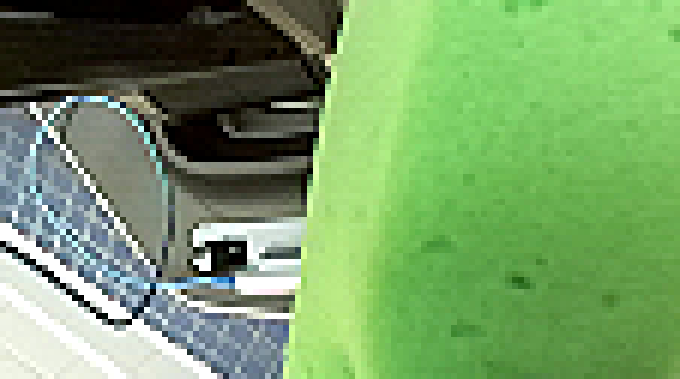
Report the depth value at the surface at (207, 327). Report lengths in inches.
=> 37.5
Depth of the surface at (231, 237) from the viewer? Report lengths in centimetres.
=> 44.7
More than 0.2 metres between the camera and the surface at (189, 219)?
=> yes
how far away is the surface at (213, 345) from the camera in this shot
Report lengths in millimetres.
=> 963
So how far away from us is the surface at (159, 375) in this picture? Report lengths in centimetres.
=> 93.6
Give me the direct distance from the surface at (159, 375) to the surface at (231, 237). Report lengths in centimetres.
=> 61.3
